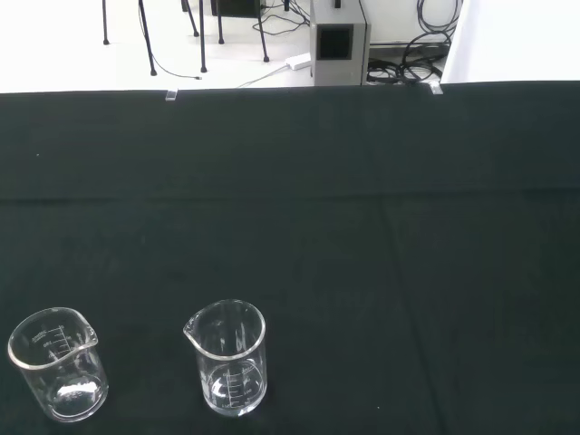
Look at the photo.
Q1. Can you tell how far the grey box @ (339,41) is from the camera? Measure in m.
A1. about 2.30 m

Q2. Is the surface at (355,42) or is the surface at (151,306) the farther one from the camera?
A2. the surface at (355,42)

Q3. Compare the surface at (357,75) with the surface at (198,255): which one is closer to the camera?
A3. the surface at (198,255)

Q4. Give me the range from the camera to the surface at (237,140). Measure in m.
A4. about 0.91 m

